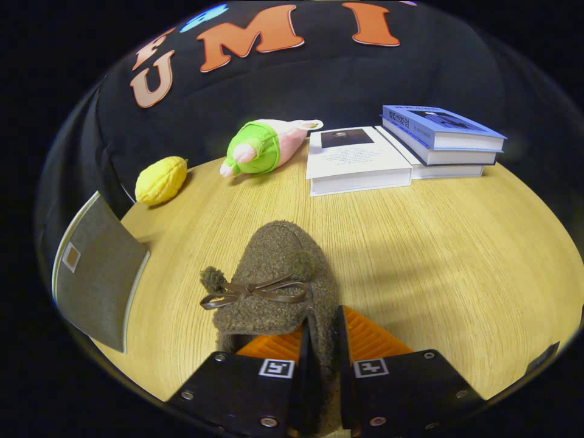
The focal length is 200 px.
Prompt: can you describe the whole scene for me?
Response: a gripper with orange fingertips is working over a light wooden table, with a fuzzy brown shoe right in front of it. further back there's a yellow lemon-like toy, a green and pink plush toy and some stacked books, while a curved greyish panel stands on the left. behind it all is a dark cloth with big orange letters on it.

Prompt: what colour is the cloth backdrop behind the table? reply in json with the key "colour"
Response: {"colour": "black"}

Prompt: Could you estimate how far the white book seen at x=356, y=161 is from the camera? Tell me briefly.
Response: Seen from the camera, the white book seen at x=356, y=161 lies at a depth of 29.1cm.

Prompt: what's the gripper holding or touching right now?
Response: it's gripping a fuzzy brown slipper-like shoe with a bow on it.

